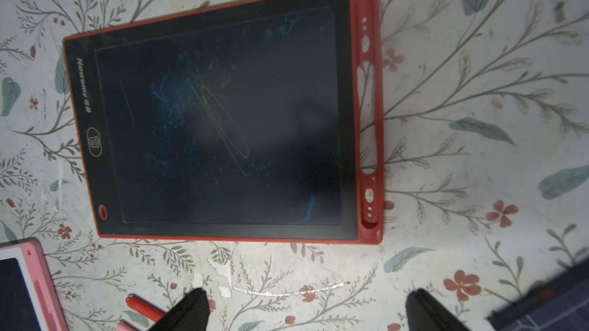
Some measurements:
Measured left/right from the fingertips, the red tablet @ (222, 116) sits 6 centimeters to the left.
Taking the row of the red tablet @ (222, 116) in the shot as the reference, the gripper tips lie below it.
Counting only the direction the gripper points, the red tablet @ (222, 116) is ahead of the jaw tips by 9 centimeters.
